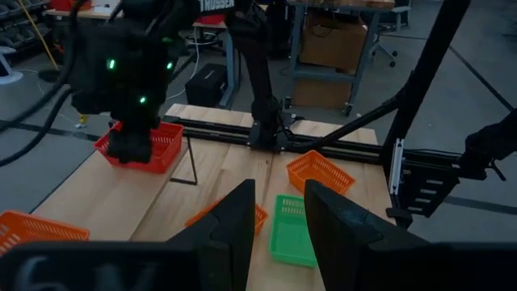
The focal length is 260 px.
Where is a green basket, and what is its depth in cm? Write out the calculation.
Location: (293, 221)
Endpoints: (291, 264), (301, 197)
Size in pixels = √((301 - 291)² + (264 - 197)²) = 68 px
True size ≈ 15.5 cm
Distance from the camera = focal length × true size / size in pixels = 260 × 15.5 / 68 = 59.3 cm
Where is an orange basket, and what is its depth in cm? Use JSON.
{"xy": [311, 166], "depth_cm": 75.7}
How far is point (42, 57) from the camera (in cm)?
327.9
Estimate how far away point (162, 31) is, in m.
0.32
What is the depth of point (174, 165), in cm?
57.2
